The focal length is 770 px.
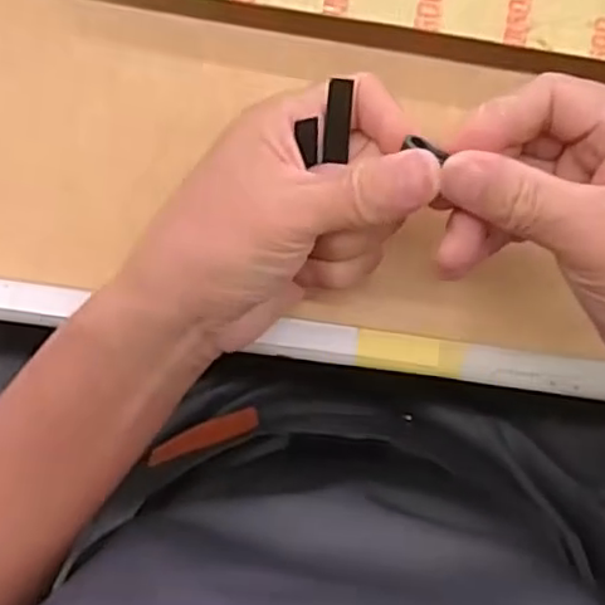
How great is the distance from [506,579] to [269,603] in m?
0.10

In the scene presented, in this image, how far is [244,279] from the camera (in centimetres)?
26.6

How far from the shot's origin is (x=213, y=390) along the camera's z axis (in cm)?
52.5

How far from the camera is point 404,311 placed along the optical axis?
33.5cm

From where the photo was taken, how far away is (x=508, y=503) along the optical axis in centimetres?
41.0

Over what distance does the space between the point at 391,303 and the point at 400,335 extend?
1.4 cm

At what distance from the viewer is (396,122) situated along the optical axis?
0.27 meters

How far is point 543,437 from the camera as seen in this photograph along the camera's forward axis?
49.5 cm

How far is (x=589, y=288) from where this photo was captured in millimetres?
250

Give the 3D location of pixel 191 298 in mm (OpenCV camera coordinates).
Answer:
(-38, -2, 276)

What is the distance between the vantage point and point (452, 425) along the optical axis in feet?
1.61

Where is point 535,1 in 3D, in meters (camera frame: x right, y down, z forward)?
(0.093, -0.120, 0.299)

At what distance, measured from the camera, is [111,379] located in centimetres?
28.8

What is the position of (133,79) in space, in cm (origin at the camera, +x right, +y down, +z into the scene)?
(-6.8, -9.3, 32.8)
